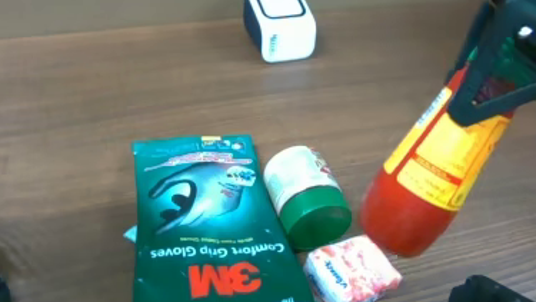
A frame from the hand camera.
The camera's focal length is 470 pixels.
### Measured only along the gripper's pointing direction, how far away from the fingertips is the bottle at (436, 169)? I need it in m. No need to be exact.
0.20

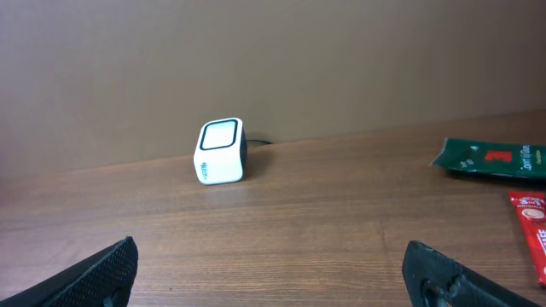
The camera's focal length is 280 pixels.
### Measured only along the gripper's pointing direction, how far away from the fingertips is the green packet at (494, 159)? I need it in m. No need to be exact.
0.29

